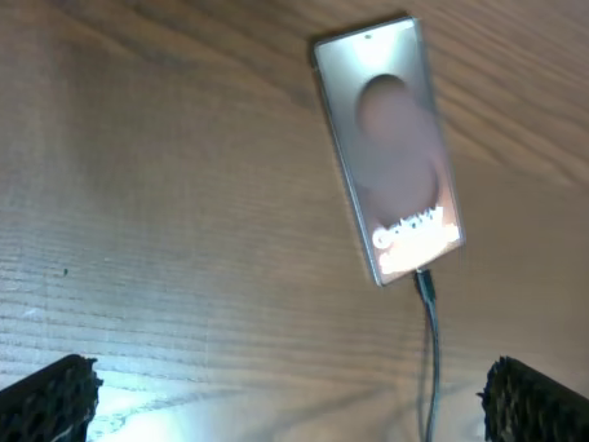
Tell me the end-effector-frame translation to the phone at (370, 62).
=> right: 4.7 cm, up: 5.3 cm and forward: 20.5 cm
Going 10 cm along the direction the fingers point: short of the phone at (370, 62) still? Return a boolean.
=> true
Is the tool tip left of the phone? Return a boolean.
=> true
